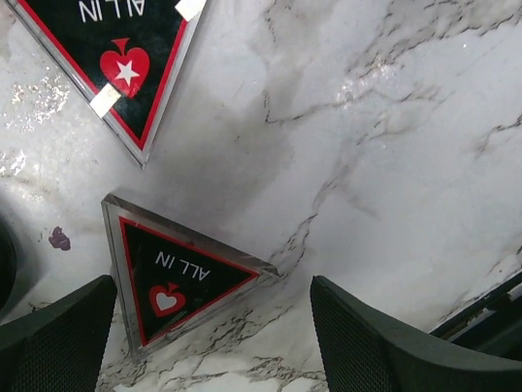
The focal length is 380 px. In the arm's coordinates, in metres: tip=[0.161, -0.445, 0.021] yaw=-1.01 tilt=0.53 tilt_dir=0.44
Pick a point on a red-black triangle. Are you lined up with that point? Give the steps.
Red-black triangle: at (178, 278)
Where the gripper would land: (212, 283)
Offset right in the image ≈ -0.012 m
Offset up in the image ≈ 0.003 m
Image right, in the arm's axes = (cos(yaw), sin(yaw)) = (cos(-1.01), sin(-1.01)) = (0.532, -0.847)
Image up, in the arm's axes = (-sin(yaw), cos(yaw)) = (0.847, 0.532)
Move = offset right × image right + offset up × image up = -0.012 × (0.532, -0.847) + 0.003 × (0.847, 0.532) = (-0.004, 0.012) m
Target = tip + move = (0.161, -0.445) + (-0.004, 0.012) = (0.157, -0.433) m
Length of the move = √((-0.004)² + 0.012²) = 0.013 m
Lined up (within 0.02 m)? 0.013 < 0.02, so yes
